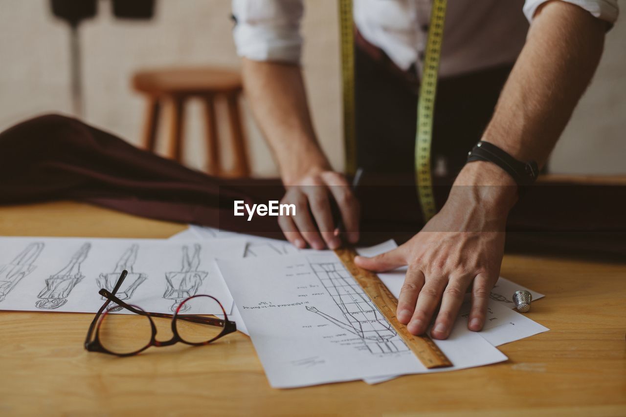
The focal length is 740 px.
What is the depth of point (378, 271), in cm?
76.1
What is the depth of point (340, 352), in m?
0.608
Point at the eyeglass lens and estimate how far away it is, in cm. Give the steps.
Pixel: (199, 328)
Endpoints: (184, 341), (214, 300)
Size in pixels = sqrt((214 - 184)^2 + (341 - 300)^2) = 51 px
Real size: about 4.5 cm
Distance = focal length * real size / size in pixels = 740 * 4.5 / 51 = 65.3 cm
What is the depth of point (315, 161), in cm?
96.7
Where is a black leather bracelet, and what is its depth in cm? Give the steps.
Pixel: (505, 162)
Endpoints: (473, 147), (536, 177)
Size in pixels = sqrt((536 - 473)^2 + (177 - 147)^2) = 70 px
Real size: about 7.3 cm
Distance = focal length * real size / size in pixels = 740 * 7.3 / 70 = 77.2 cm
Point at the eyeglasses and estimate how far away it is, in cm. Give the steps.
Pixel: (145, 330)
Endpoints: (87, 331), (234, 321)
Size in pixels = sqrt((234 - 87)^2 + (331 - 321)^2) = 147 px
Real size: about 12.7 cm
Distance = focal length * real size / size in pixels = 740 * 12.7 / 147 = 63.9 cm
